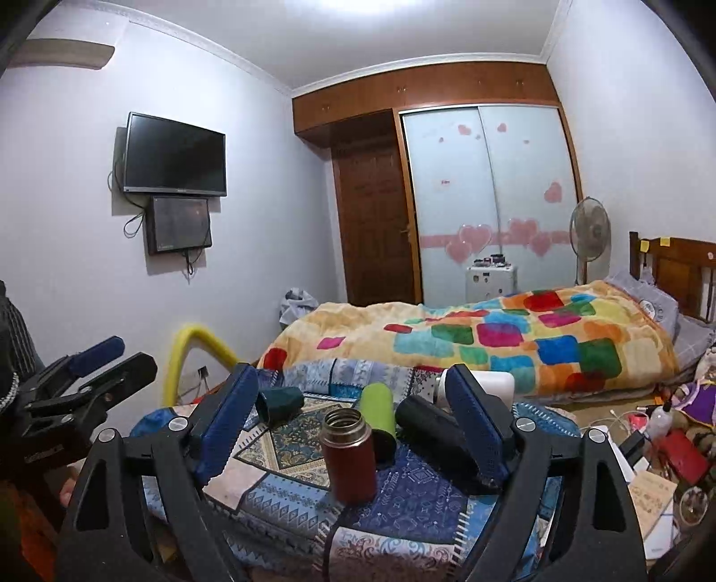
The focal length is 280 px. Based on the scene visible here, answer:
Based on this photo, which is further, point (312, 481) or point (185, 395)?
point (185, 395)

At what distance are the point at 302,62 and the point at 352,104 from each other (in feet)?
2.078

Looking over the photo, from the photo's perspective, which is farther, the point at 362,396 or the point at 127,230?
the point at 127,230

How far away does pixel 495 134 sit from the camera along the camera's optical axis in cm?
176.5

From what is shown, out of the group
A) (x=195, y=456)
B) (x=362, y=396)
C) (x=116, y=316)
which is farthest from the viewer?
(x=116, y=316)

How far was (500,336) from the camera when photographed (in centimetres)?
81.9

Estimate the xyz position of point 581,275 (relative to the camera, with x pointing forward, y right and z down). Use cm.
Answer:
(154.3, 174.5, -16.6)

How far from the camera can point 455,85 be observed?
173.8 cm

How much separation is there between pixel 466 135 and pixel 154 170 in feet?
7.324

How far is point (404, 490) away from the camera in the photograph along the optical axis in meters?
0.293

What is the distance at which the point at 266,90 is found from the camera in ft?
6.233

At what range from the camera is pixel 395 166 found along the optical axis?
106.38 inches

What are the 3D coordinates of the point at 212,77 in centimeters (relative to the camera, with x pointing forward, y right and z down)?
(131.3, -97.2, -155.4)

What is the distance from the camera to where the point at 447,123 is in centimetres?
190.1

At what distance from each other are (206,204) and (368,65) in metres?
1.944

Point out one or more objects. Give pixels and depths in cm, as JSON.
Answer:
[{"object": "black bottle", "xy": [430, 432], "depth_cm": 34.9}, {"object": "dark green cup", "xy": [280, 403], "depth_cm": 48.6}, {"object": "colourful quilt", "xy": [492, 340], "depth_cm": 80.4}, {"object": "lime green bottle", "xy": [378, 414], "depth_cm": 39.6}, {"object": "yellow tube", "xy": [195, 333], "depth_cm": 134.8}, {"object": "white bottle", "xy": [497, 385], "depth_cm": 39.2}]

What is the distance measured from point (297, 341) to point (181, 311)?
0.791m

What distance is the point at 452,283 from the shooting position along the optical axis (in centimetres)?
219.9
